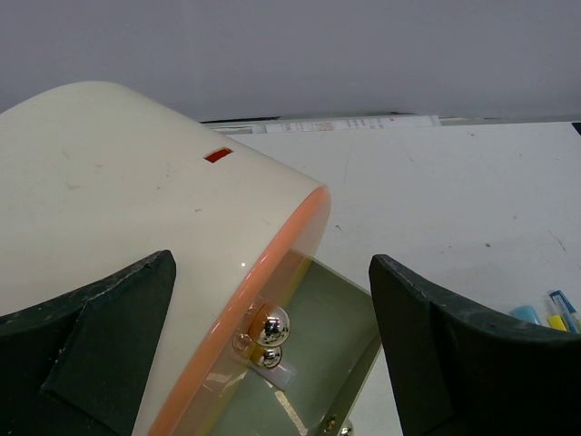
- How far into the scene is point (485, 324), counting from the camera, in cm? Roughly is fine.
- 7 cm.
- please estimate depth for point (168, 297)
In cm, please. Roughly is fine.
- 14 cm.
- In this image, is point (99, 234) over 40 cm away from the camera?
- No.
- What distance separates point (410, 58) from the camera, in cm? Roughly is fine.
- 51 cm.
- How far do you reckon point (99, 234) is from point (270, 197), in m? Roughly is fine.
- 0.08 m.
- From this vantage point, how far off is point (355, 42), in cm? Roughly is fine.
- 47 cm.
